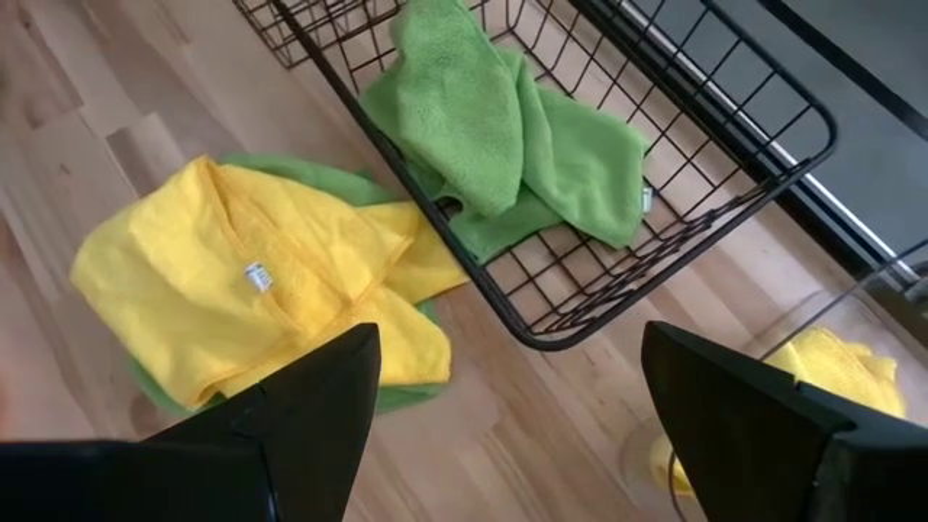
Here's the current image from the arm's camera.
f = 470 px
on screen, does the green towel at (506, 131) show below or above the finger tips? Above.
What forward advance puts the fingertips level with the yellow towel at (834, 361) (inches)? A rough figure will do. 5 inches.
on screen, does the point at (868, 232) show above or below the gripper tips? Above.
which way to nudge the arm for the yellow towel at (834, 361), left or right Right.
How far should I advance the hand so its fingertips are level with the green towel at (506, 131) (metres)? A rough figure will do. 0.25 metres.
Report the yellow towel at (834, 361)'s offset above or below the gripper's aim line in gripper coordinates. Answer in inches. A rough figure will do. Down by 4 inches.
